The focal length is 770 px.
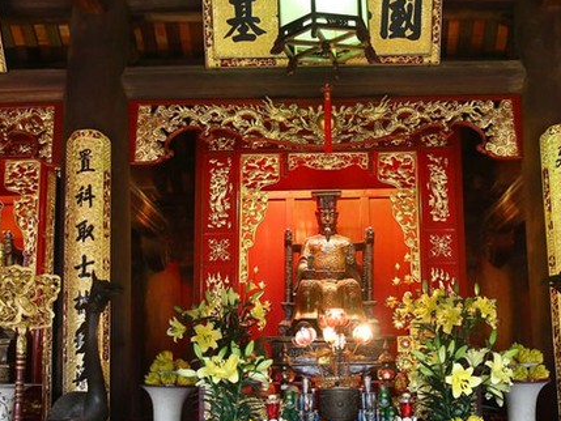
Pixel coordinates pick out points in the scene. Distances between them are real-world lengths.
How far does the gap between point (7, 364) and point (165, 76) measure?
8.73 feet

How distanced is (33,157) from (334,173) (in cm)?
254

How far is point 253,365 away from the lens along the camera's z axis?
409 centimetres

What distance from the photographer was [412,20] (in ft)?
17.0

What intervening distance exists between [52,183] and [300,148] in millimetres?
2009

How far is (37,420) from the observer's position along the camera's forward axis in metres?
5.44

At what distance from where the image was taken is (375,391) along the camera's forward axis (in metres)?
4.73

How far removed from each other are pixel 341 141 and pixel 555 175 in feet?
4.76

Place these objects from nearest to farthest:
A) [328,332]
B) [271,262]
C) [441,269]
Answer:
[328,332]
[441,269]
[271,262]

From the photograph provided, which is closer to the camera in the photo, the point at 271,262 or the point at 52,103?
the point at 52,103

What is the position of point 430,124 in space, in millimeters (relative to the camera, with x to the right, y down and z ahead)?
(1031, -584, 5254)

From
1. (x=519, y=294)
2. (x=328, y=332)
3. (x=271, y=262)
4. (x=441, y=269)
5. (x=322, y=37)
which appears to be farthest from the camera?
(x=519, y=294)

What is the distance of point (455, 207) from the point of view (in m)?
6.50

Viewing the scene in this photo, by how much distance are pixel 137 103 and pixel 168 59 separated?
1.36m

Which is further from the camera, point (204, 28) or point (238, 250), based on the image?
point (238, 250)

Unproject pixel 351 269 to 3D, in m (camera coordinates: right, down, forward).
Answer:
(0.62, 0.53, 6.74)

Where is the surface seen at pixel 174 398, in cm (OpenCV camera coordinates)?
(-60, 107, 435)

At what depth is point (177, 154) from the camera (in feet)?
26.8

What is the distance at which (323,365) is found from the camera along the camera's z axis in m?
4.80

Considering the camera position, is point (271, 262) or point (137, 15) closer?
point (137, 15)

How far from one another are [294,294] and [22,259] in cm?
230

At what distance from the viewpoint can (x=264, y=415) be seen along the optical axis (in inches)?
170

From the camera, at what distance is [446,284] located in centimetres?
626
